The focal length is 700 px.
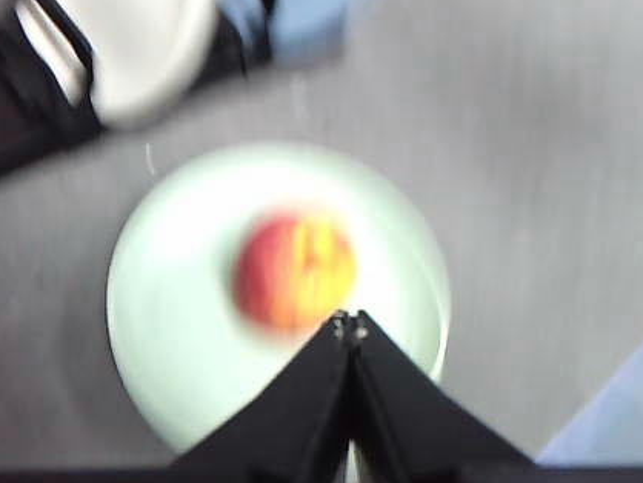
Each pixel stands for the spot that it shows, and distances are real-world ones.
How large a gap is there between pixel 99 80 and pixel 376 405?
40.9cm

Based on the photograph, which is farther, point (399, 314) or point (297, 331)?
point (399, 314)

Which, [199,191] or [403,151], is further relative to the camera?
[403,151]

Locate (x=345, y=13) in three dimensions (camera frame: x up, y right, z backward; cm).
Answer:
(16.7, 1.7, -50.1)

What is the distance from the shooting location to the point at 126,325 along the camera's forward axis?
15.71 inches

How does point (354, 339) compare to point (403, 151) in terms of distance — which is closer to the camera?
point (354, 339)

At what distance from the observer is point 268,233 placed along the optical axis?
1.278ft

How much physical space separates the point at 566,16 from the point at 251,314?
443 mm

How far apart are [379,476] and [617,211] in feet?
1.600

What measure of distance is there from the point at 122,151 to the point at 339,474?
40.1 cm

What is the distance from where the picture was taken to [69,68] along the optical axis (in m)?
0.467

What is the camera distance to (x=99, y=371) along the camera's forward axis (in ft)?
1.308

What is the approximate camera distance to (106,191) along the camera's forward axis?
0.459 m

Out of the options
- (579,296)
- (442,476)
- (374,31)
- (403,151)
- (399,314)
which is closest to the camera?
(442,476)

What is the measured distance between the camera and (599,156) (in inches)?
21.85

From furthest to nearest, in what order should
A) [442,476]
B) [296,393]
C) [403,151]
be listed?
1. [403,151]
2. [296,393]
3. [442,476]

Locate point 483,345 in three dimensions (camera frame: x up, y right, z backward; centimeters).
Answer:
(-6.6, 10.4, -44.8)

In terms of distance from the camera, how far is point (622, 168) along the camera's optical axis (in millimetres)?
553

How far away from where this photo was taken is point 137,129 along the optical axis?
0.489 meters

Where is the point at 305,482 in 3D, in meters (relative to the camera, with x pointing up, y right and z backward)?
(-0.028, -0.002, -0.084)

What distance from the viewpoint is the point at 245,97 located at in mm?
521

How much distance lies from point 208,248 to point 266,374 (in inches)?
3.55

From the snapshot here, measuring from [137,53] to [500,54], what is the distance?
1.050ft
